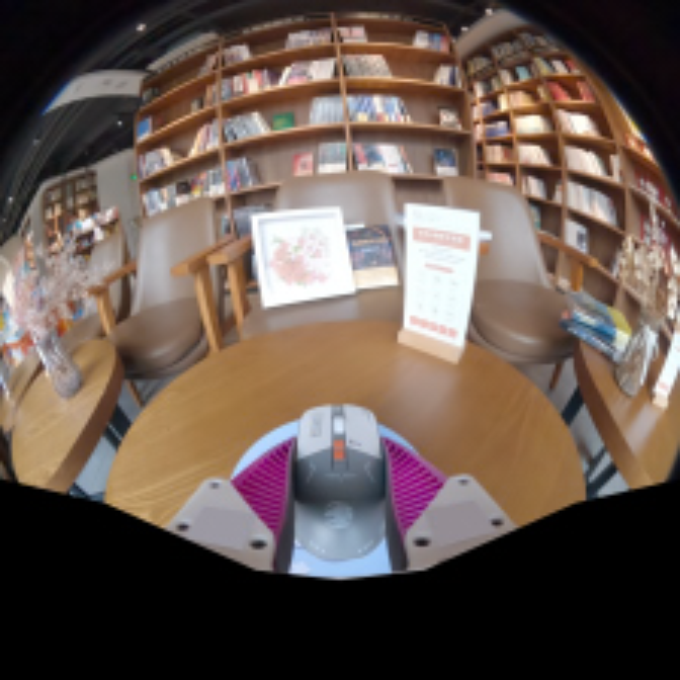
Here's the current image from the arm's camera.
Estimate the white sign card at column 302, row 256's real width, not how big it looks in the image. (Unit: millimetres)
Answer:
291 millimetres.
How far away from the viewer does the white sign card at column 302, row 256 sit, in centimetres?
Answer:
77.9 centimetres.
